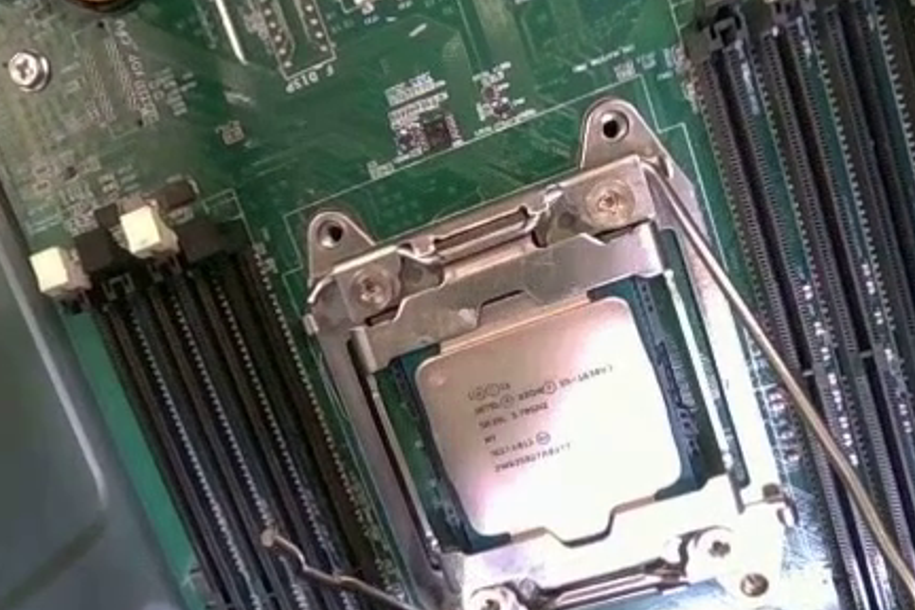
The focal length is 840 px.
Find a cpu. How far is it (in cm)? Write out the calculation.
Location: (549, 418)
Edges: (442, 467), (659, 386)
Size in the image = sqrt((659 - 442)^2 + (467 - 386)^2) = 232 px
Real size: about 4.3 cm
Depth = focal length * real size / size in the image = 840 * 4.3 / 232 = 15.6 cm
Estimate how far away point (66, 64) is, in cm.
16.7
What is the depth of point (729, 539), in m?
0.161
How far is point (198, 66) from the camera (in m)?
0.162
